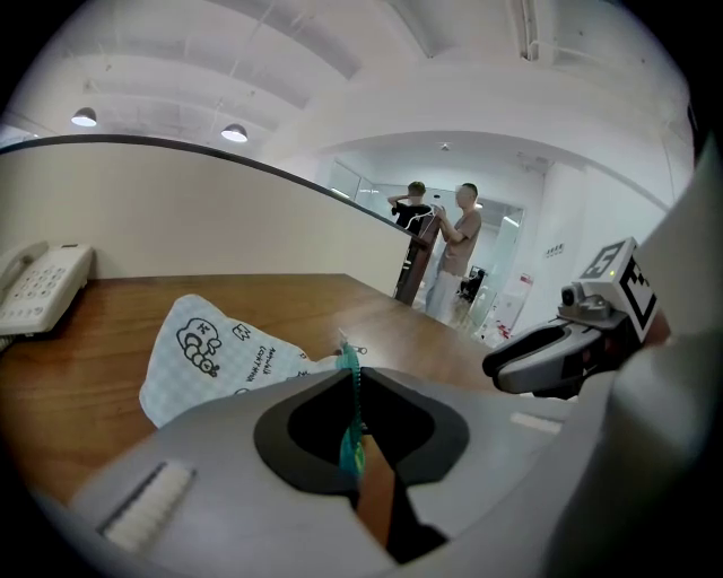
Query: How far from the camera would you say the pencil pouch at column 209, row 350 is? [centimetres]
Result: 11.7 centimeters
Query: Tell me how far into the scene the point at column 428, row 408 sits, measured from the camera. [centimetres]
Result: 5.4 centimeters
Query: How far does the point at column 350, row 321 lie from the point of view of this shot? [centimetres]
Result: 32.1 centimeters
Query: The point at column 313, row 276 nearer to the lens than the point at column 493, row 160?
Result: yep
